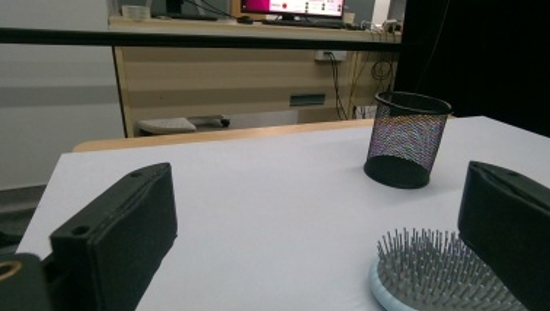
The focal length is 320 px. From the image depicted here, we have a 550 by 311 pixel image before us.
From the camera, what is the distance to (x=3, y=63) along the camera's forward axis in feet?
3.741

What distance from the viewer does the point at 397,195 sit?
1.185 ft

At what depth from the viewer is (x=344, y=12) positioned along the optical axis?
1910 mm

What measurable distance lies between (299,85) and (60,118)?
108.2 centimetres

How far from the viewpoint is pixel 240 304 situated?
21.5 cm

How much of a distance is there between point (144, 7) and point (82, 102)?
456 mm

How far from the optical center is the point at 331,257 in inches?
10.25

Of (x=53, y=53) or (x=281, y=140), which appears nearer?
(x=281, y=140)

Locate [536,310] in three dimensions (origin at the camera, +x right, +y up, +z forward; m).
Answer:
(0.059, -0.035, 0.069)

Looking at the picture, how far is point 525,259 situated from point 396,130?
0.298 meters

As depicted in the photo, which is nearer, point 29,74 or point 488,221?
point 488,221

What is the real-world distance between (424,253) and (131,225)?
23.5cm

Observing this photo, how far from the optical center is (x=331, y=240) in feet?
0.922

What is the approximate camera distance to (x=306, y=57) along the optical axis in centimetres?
160.5

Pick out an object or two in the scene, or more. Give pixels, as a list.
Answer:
- mesh cup (406, 140)

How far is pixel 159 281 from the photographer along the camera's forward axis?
0.751 ft

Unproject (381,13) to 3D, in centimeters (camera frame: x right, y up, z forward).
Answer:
(167.4, 221.9, 488.7)

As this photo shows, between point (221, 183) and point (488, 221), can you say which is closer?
point (488, 221)
